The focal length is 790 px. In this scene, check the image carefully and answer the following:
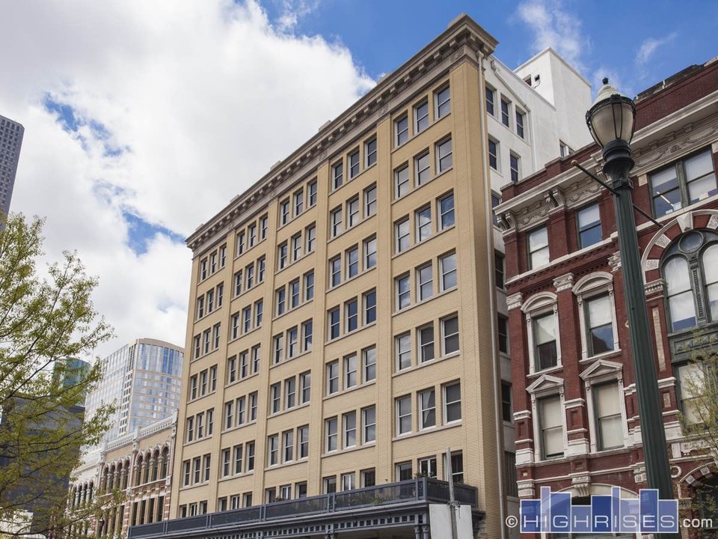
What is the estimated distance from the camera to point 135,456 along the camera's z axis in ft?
216

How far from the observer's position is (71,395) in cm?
1703

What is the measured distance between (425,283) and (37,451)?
2464 centimetres

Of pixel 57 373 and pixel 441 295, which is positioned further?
pixel 441 295

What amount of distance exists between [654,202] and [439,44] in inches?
671

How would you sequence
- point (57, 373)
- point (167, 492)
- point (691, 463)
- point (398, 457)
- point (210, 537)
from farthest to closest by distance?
point (167, 492)
point (210, 537)
point (398, 457)
point (691, 463)
point (57, 373)

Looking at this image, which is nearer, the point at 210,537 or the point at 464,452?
the point at 464,452

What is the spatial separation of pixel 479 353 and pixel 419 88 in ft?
53.0

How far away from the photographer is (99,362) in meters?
18.0

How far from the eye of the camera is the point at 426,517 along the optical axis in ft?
100

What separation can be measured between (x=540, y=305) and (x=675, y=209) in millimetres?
6737

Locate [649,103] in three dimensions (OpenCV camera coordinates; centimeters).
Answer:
(1112, -634, 3014)

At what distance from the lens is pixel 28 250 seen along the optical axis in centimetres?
1759

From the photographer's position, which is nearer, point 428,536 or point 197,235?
point 428,536

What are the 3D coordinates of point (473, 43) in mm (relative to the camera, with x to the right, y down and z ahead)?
(5986, -11796, 41062)

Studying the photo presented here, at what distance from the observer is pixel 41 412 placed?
1683 cm

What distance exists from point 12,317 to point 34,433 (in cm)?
269

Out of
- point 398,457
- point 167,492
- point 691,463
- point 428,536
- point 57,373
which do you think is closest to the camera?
point 57,373

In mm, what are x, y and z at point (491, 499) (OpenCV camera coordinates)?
(5400, 9409, 32219)

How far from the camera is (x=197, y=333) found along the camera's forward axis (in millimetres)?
60844

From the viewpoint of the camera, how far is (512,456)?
1347 inches

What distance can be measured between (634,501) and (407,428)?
13.5 m

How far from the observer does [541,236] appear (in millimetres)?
33719
